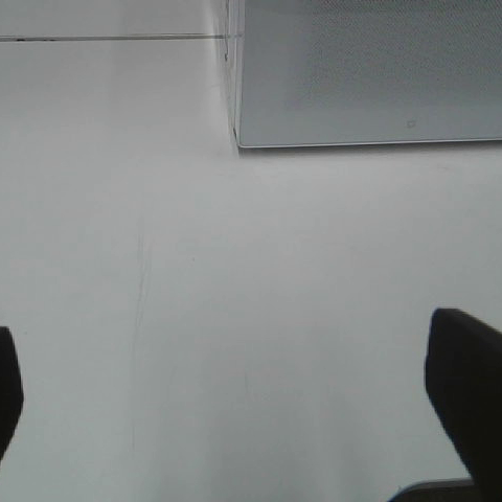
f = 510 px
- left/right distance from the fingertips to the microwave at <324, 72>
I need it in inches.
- 3.7 in to the right
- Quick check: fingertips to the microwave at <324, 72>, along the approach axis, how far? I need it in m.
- 0.375 m
